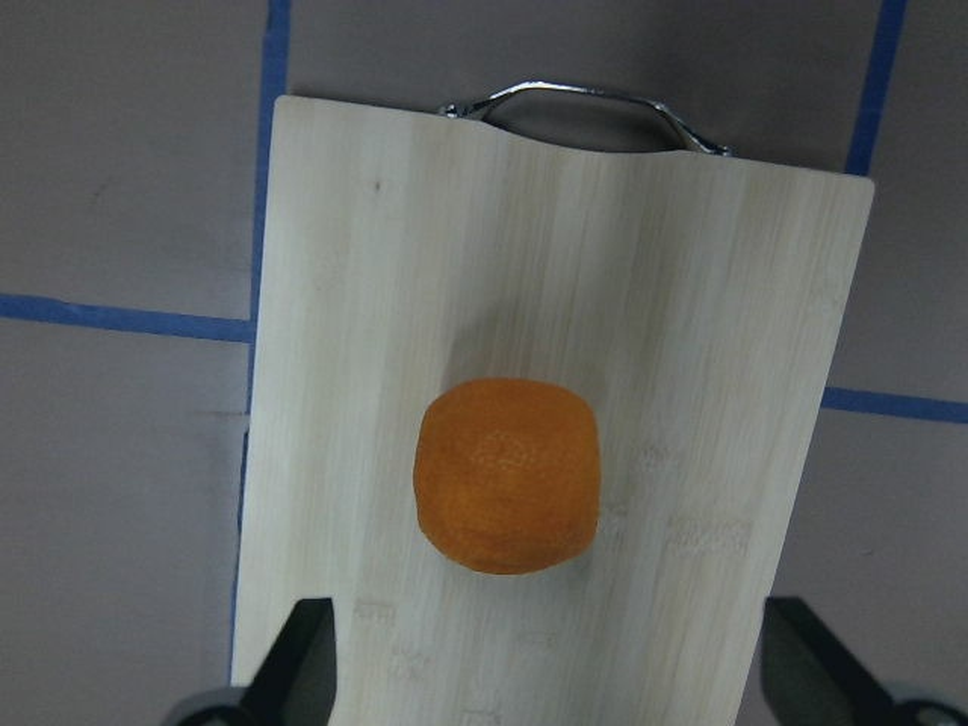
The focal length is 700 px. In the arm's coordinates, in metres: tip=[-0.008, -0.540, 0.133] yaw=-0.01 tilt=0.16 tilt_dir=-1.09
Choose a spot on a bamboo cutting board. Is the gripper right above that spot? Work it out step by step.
Bamboo cutting board: pixel (445, 253)
Going straight down, the gripper lands at: (517, 518)
Gap right in the image ≈ -0.018 m
Gap up in the image ≈ 0.073 m
Image right, in the arm's axes = (cos(yaw), sin(yaw)) = (cos(-0.01), sin(-0.01)) = (1.000, -0.010)
Image up, in the arm's axes = (-sin(yaw), cos(yaw)) = (0.010, 1.000)
Move = gap right × image right + gap up × image up = -0.018 × (1.000, -0.010) + 0.073 × (0.010, 1.000) = (-0.017, 0.073) m
New position = tip + move = (-0.008, -0.540) + (-0.017, 0.073) = (-0.025, -0.467) m
Distance to move = √((-0.017)² + 0.073²) = 0.075 m
Lined up (within 0.02 m)? 0.075 ≥ 0.02, so no
